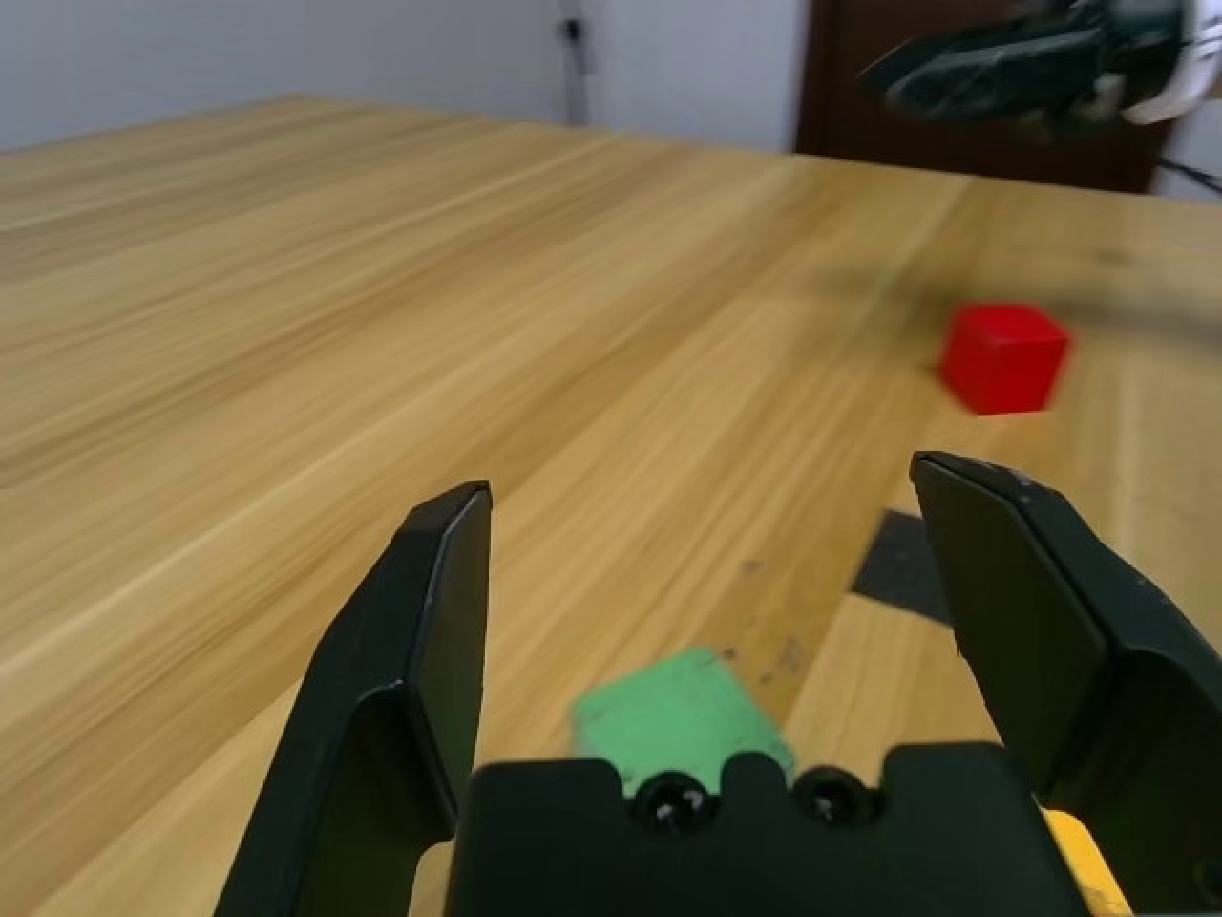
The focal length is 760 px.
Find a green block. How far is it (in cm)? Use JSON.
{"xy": [676, 719], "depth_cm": 21.2}
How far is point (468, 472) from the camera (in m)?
0.31
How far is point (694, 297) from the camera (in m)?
0.47
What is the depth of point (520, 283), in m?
0.48
